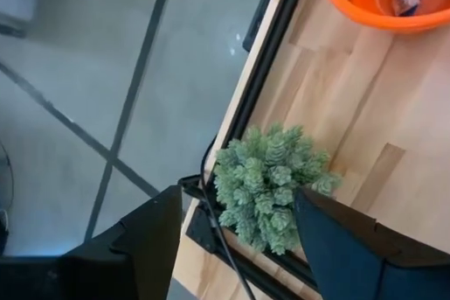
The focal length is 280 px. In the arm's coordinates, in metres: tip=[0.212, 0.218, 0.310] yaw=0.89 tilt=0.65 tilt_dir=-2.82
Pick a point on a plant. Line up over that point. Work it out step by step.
Plant: at (269, 163)
Where the gripper would land: (351, 160)
Gap right in the image ≈ -0.065 m
Gap up in the image ≈ 0.000 m
Image right, in the arm's axes = (cos(yaw), sin(yaw)) = (cos(0.89), sin(0.89)) = (0.629, 0.777)
Image up, in the arm's axes = (-sin(yaw), cos(yaw)) = (-0.777, 0.629)
Move = gap right × image right + gap up × image up = -0.065 × (0.629, 0.777) + 0.000 × (-0.777, 0.629) = (-0.041, -0.051) m
Goal = tip + move = (0.212, 0.218) + (-0.041, -0.051) = (0.171, 0.167) m
Length of the move = √((-0.041)² + (-0.051)²) = 0.065 m
Already lined up (within 0.02 m)? 0.065 ≥ 0.02, so no
